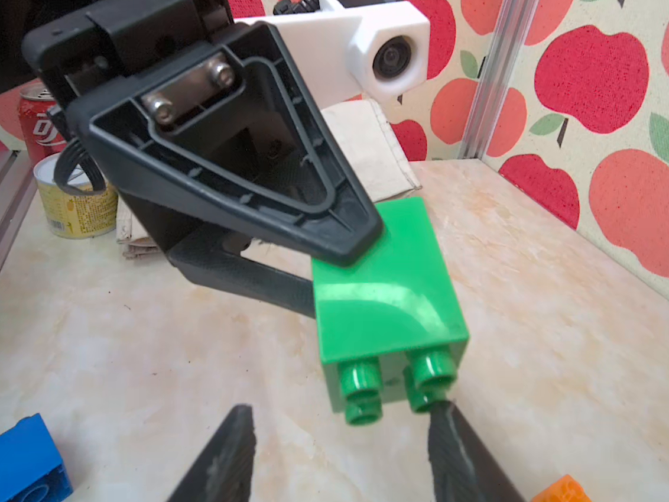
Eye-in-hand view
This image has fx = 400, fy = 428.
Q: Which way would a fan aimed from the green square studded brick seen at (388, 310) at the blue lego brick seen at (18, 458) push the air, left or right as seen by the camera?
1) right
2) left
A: 2
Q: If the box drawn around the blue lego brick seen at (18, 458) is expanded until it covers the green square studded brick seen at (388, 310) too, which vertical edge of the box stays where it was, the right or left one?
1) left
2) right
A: 1
